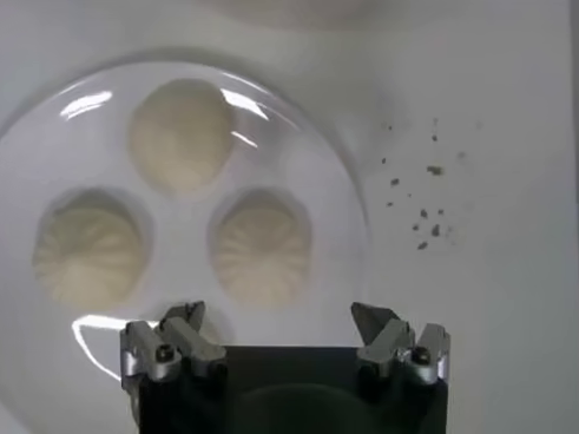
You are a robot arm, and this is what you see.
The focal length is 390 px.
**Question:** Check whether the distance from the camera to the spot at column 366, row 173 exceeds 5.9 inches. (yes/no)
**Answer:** Yes

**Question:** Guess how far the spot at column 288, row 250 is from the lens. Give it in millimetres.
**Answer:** Approximately 333 millimetres.

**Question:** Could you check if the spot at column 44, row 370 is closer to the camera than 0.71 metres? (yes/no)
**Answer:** Yes

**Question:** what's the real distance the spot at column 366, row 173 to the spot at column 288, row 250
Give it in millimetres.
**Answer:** It comes to 98 millimetres.

